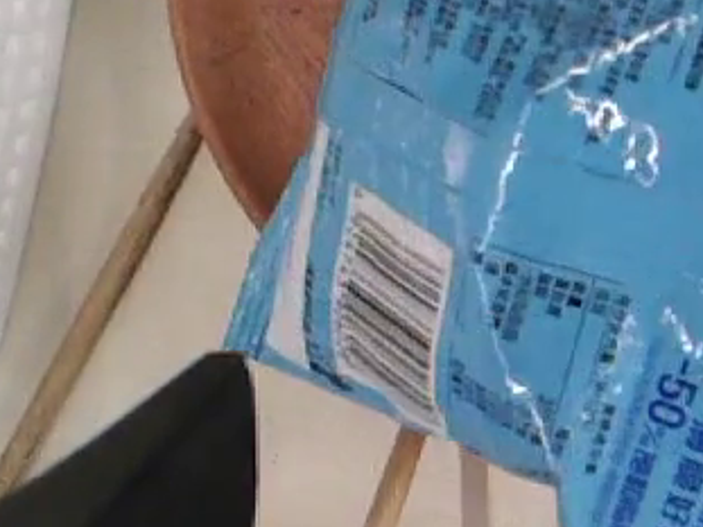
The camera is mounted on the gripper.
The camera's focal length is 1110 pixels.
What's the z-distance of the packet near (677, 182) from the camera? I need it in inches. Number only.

6.0

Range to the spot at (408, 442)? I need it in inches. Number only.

9.5

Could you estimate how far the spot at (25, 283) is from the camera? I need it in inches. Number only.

11.4

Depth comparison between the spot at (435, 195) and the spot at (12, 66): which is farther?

spot at (12, 66)

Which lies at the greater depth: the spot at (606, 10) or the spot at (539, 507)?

spot at (539, 507)

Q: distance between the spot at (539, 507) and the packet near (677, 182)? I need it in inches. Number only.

4.1

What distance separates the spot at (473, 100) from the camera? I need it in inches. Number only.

6.5

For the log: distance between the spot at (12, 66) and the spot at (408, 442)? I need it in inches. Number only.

4.6

